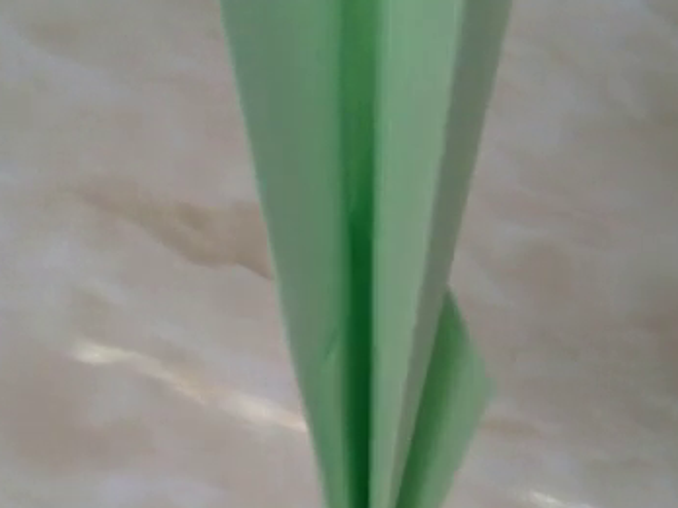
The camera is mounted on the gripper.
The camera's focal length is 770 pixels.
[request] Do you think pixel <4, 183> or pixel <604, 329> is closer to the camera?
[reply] Going with pixel <604, 329>.
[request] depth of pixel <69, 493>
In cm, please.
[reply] It's roughly 25.9 centimetres from the lens.
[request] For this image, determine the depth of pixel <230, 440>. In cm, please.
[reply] Somewhere near 25.5 centimetres.
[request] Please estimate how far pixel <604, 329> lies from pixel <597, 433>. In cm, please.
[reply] Around 3.4 centimetres.
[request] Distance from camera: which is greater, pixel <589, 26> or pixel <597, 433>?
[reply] Pixel <589, 26>, I'd say.
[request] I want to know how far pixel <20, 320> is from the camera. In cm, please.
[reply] Looks like 27.8 centimetres.
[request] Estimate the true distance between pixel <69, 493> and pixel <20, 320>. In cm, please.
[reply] Around 6.5 centimetres, point to point.
